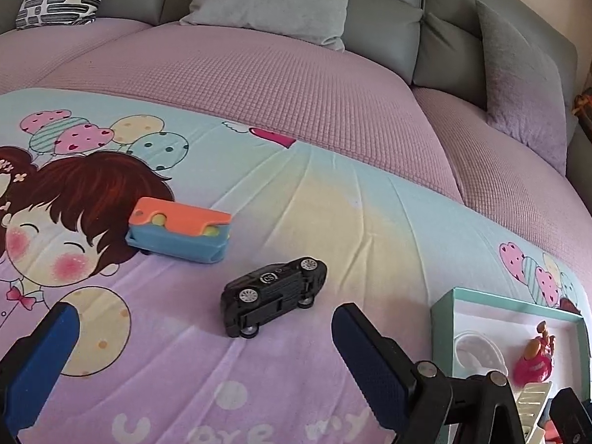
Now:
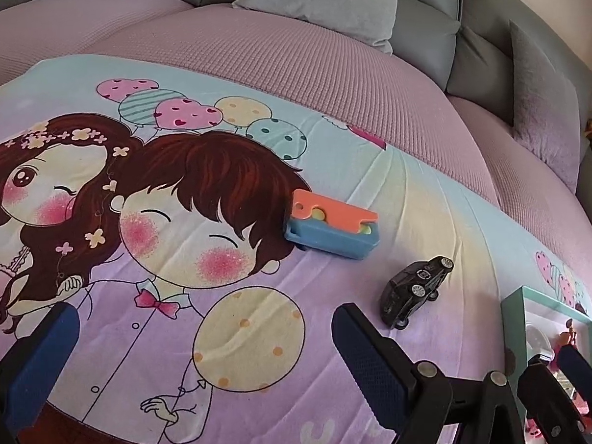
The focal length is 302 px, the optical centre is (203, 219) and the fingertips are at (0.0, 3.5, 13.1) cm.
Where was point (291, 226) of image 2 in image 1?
[131, 232]
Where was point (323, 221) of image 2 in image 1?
[162, 226]
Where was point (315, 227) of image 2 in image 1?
[151, 232]
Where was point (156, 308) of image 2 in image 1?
[19, 301]
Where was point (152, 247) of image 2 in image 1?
[23, 253]
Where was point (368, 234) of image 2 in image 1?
[214, 236]
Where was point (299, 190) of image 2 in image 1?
[145, 198]
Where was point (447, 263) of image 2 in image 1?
[308, 265]
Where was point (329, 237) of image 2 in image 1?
[166, 241]
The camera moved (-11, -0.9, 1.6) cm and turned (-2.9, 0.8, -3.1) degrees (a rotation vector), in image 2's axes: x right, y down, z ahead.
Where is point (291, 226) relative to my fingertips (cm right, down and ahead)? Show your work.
In image 1: (131, 232)
Lens distortion: small
With the camera's turn undone = (131, 232) rotated by (2.9, -0.8, 3.1) degrees = (126, 213)
Shift in x = 126 - 291 = -165 px
Pixels from centre = 126 - 203 = -77 px
Depth = (focal length * move right - pixels from centre * move ahead) / shift = (302 * (-11) - (-77) * 1.6) / (-165) = (-3322 - (-123.2)) / (-165) = -3198.8 / (-165) = 19.4 cm
Right of the camera ≈ 5.9 cm
Down from the camera ≈ 0.4 cm
Offset = (right, down, depth) - fingertips = (5.9, 0.4, 19.4) - (0.0, 3.5, 13.1) = (5.9, -3.1, 6.3) cm
Would closing now pinch that exact spot? no
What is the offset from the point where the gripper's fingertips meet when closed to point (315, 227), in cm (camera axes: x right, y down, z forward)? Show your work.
In image 1: (151, 232)
Lens distortion: small
With the camera's turn undone = (151, 232) rotated by (2.9, -0.8, 3.1) degrees = (146, 214)
Shift in x = 146 - 315 = -169 px
Pixels from centre = 146 - 203 = -57 px
Depth = (focal length * move right - pixels from centre * move ahead) / shift = (302 * (-11) - (-57) * 1.6) / (-169) = (-3322 - (-91.2)) / (-169) = -3230.8 / (-169) = 19.1 cm
Right of the camera ≈ 7.4 cm
Down from the camera ≈ 0.5 cm
Offset = (right, down, depth) - fingertips = (7.4, 0.5, 19.1) - (0.0, 3.5, 13.1) = (7.4, -3.0, 6.0) cm
Would closing now pinch that exact spot? no
